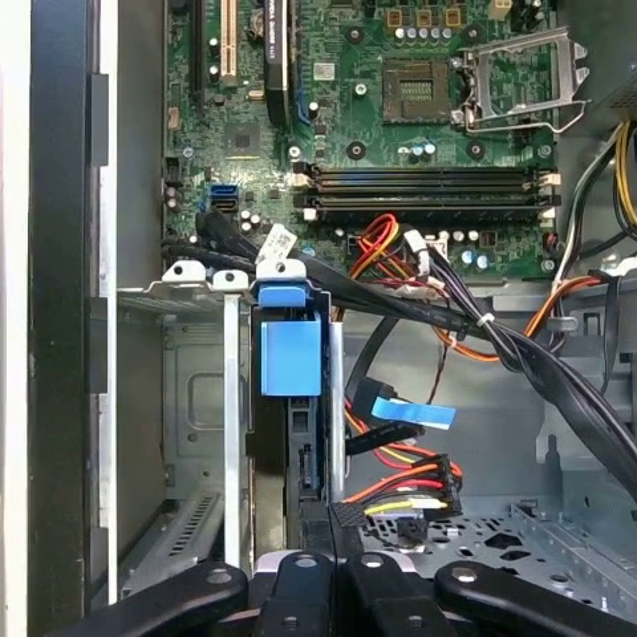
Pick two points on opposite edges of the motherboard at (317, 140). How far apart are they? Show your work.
Real size: about 24.2 cm
Opposite edges: (166, 140), (554, 140)
Size in pixels = 554 - 166 = 388 px
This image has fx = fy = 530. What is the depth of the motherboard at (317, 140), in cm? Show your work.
Depth = focal length * real size / size in pixels = 530 * 24.2 / 388 = 33.1 cm
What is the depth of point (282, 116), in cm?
29.1
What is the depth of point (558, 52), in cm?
30.9
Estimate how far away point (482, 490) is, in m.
0.339
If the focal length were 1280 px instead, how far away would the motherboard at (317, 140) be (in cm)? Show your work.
Depth = focal length * real size / size in pixels = 1280 * 24.2 / 388 = 79.8 cm
